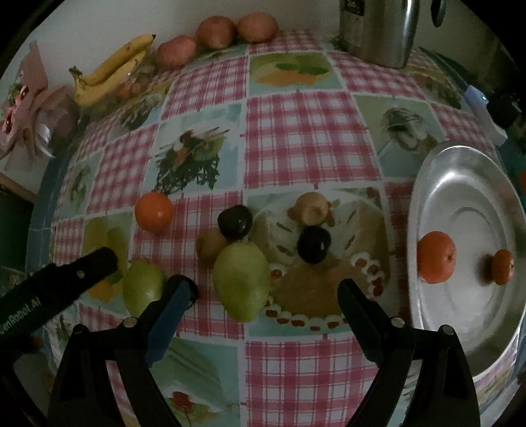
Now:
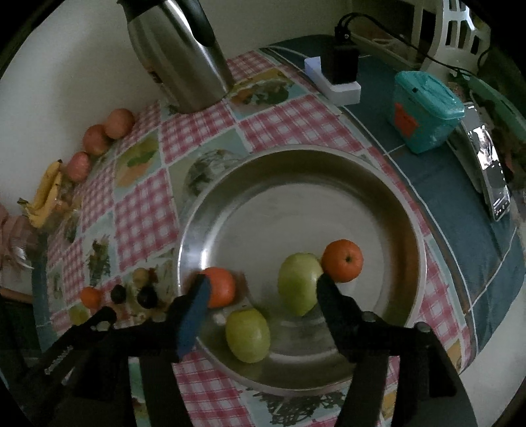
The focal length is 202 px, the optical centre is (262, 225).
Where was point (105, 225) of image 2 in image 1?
[221, 118]
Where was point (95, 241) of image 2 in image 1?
[190, 133]
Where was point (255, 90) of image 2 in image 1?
[432, 82]
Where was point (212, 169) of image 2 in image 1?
[414, 129]
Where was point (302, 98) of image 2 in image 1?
[471, 116]
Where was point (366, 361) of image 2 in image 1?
on the gripper
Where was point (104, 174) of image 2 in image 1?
[225, 65]
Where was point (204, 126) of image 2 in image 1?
[393, 82]
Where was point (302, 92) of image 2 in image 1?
[469, 111]
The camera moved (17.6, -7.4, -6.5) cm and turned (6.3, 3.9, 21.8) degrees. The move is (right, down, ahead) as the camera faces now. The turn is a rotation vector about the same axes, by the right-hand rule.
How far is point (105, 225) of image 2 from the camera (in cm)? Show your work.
In image 1: (221, 118)
Lens distortion: too large to triangulate
Depth ≈ 27.7 cm
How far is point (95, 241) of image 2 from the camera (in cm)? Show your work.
In image 1: (190, 133)
Lens distortion: too large to triangulate
Depth ≈ 27.5 cm
